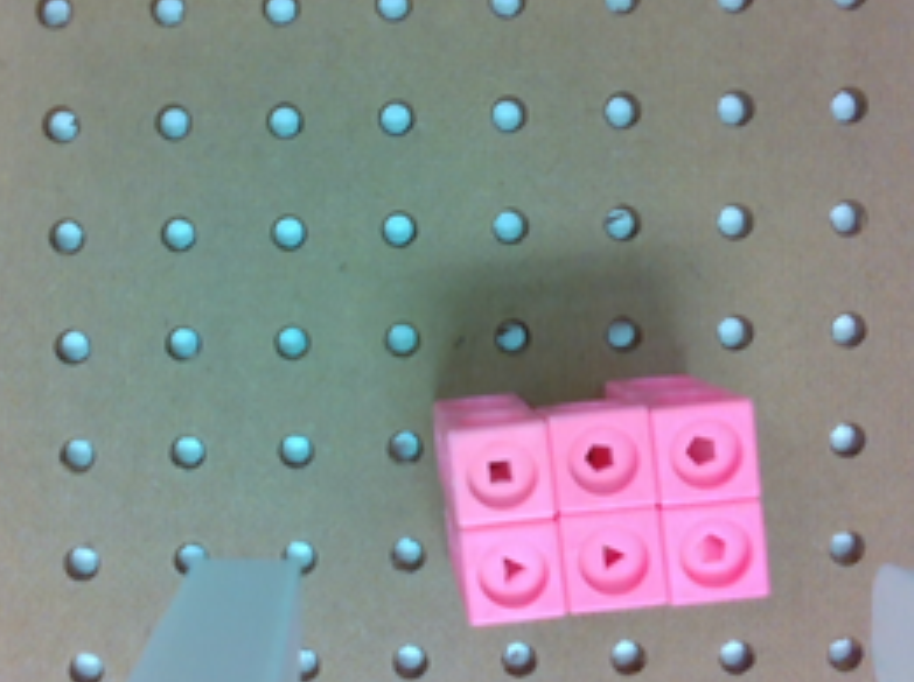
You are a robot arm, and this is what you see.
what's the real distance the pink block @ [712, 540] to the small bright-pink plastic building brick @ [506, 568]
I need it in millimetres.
41
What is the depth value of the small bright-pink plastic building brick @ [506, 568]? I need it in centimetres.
21.3
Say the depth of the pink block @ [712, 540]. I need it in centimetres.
21.3
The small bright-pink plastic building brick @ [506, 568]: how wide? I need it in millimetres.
20
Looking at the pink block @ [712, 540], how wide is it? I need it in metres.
0.019
